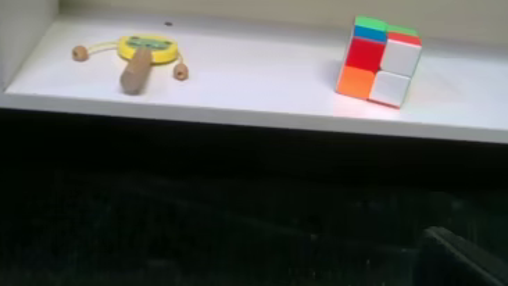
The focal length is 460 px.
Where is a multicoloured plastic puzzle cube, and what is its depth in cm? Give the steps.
Position in the image: (383, 52)
Opposite edges: (346, 53), (414, 72)
Apparent span = sqrt((414 - 346)^2 + (72 - 53)^2) = 71 px
Physical span ≈ 5.3 cm
Distance from the camera = focal length * physical span / apparent span = 460 * 5.3 / 71 = 34.3 cm
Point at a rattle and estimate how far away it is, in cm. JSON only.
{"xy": [146, 50], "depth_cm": 36.8}
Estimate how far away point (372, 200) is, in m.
0.379
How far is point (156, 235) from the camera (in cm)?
32.2
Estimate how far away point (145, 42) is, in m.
0.393
